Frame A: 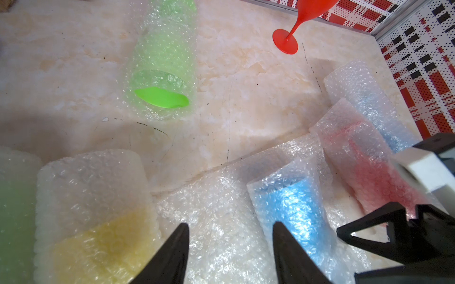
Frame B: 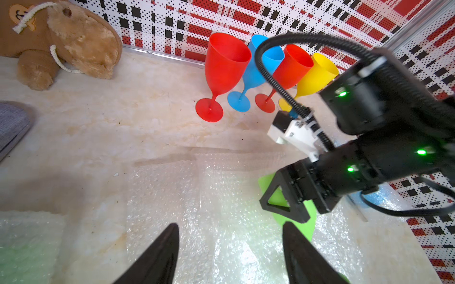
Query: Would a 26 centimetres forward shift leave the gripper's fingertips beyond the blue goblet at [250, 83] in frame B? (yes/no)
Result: No.
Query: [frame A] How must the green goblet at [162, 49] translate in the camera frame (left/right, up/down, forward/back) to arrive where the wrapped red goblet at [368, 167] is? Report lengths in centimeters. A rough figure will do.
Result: Right 32 centimetres, then down 15 centimetres, then forward 8 centimetres.
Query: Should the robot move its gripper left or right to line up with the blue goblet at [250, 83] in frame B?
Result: Right.
